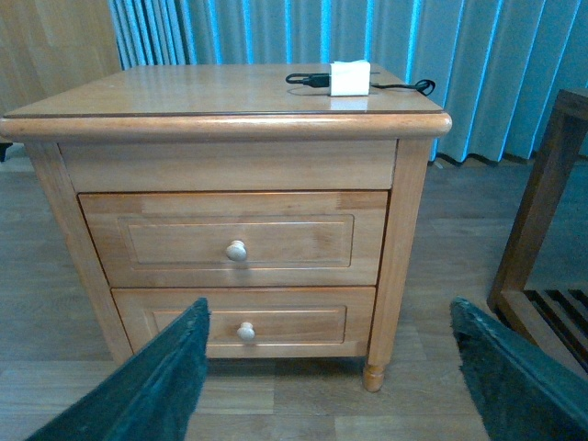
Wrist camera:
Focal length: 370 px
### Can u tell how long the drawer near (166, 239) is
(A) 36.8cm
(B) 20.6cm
A

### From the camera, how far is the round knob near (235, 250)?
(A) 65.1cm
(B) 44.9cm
B

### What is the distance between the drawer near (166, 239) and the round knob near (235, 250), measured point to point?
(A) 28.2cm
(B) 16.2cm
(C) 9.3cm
C

